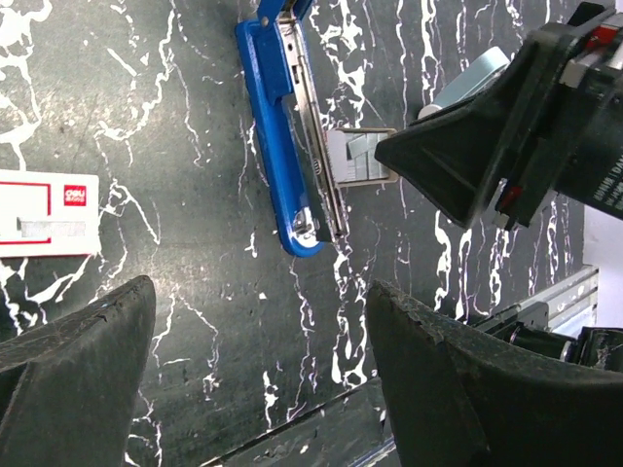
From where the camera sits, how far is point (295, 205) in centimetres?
27.7

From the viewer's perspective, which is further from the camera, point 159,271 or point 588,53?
point 159,271

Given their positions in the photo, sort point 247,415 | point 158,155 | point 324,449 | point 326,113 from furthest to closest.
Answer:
point 324,449 → point 326,113 → point 247,415 → point 158,155

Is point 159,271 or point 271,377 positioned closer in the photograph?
point 159,271

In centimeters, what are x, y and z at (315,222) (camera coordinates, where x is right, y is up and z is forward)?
(0.2, 0.7, 26.8)

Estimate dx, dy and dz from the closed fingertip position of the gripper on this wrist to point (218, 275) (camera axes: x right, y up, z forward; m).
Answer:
(-0.038, -0.006, 0.103)

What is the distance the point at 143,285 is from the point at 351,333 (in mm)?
231

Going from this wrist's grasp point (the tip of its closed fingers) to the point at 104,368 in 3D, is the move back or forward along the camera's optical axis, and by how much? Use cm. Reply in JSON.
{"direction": "back", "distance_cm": 4.9}

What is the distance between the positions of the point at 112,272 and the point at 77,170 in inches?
2.13

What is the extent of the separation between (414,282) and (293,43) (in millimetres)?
234

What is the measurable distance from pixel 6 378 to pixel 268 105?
0.222m

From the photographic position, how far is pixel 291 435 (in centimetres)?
30.3

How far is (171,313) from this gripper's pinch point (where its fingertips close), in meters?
0.108

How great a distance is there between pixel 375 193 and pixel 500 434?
0.928 feet

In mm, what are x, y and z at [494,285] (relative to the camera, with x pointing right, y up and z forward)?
(203, -58, 494)

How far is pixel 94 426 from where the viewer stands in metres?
0.093

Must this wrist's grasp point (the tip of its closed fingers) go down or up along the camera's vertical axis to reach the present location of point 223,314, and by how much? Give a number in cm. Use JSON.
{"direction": "down", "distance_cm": 3.1}

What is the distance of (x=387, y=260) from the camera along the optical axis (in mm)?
361

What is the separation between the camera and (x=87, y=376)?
8.9 centimetres

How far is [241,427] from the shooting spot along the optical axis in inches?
10.69

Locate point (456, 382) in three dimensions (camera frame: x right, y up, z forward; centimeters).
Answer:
(2.7, -2.9, 8.3)

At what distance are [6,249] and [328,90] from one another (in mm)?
225

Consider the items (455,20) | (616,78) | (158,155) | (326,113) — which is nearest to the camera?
(616,78)

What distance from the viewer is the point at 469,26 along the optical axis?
1.376 ft

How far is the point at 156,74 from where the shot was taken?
0.711 feet

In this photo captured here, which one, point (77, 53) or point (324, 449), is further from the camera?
point (324, 449)

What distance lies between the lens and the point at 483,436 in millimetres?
74
